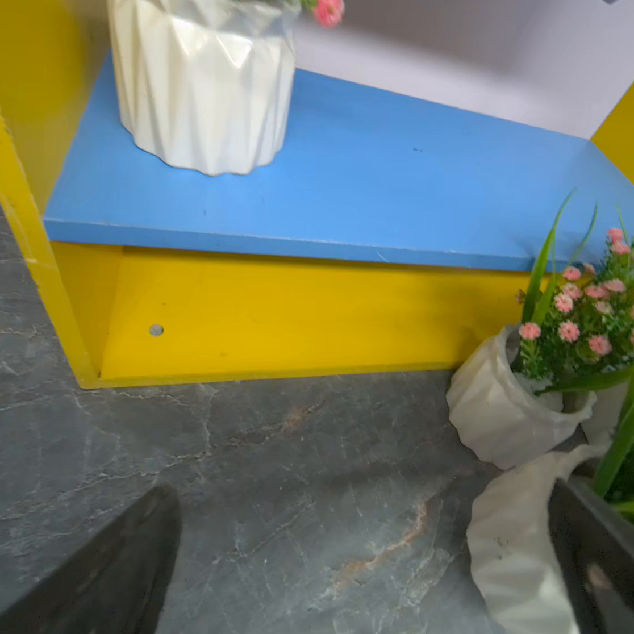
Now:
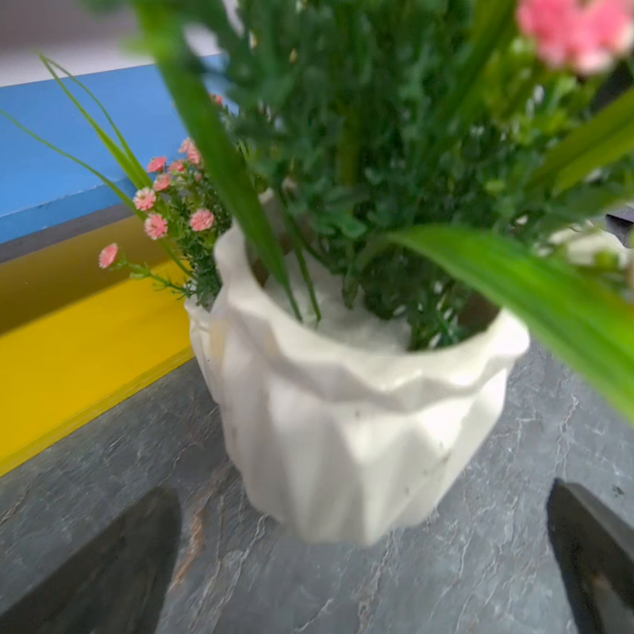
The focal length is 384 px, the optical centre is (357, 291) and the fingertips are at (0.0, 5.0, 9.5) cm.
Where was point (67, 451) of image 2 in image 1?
[350, 387]
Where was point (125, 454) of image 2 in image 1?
[384, 416]
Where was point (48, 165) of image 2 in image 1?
[474, 216]
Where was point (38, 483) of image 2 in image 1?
[331, 398]
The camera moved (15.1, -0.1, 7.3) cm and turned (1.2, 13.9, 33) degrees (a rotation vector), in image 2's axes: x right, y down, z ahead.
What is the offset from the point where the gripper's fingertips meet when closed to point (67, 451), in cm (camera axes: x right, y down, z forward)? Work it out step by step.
Match in image 1: (350, 387)
Lens distortion: small
Without the rotation = (350, 387) rotated by (-1.2, -13.9, -33) degrees = (318, 411)
Disparity in x = 318 - 67 = 251 px
Pixels from centre = 318 - 357 = -39 px
Depth = (focal length * move right - pixels from centre * move ahead) / disparity = (384 * 15.1 - (-39) * 7.3) / 251 = (5798.4 - (-284.7)) / 251 = 6083.1 / 251 = 24.2 cm
Right of the camera ≈ -18.3 cm
Down from the camera ≈ 9.5 cm
Offset = (right, down, depth) - fingertips = (-18.3, 9.5, 24.2) - (0.0, 5.0, 9.5) = (-18.3, 4.5, 14.7) cm
Between the fingers? no
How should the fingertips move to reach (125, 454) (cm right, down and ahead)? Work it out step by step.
Match in image 1: (384, 416)
Lens distortion: small
Without the rotation = (384, 416) rotated by (-1.2, -13.9, -33) degrees = (362, 415)
Disparity in x = 362 - 125 = 237 px
Pixels from centre = 362 - 357 = 5 px
Depth = (focal length * move right - pixels from centre * move ahead) / disparity = (384 * 15.1 - 5 * 7.3) / 237 = (5798.4 - 36.5) / 237 = 5761.9 / 237 = 24.3 cm
Right of the camera ≈ -14.7 cm
Down from the camera ≈ 9.7 cm
Offset = (right, down, depth) - fingertips = (-14.7, 9.7, 24.3) - (0.0, 5.0, 9.5) = (-14.7, 4.7, 14.8) cm
Between the fingers? no
